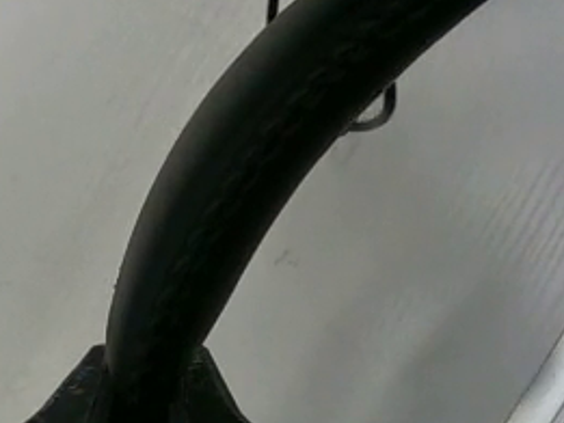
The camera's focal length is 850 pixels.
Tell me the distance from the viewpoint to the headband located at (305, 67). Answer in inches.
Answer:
4.2 in.
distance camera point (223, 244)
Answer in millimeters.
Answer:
111 mm.
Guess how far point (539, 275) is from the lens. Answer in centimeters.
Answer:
37.3 cm.
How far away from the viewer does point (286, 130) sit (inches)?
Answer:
4.2 in.
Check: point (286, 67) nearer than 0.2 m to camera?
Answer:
Yep.
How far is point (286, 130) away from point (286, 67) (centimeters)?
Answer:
0.8 cm.
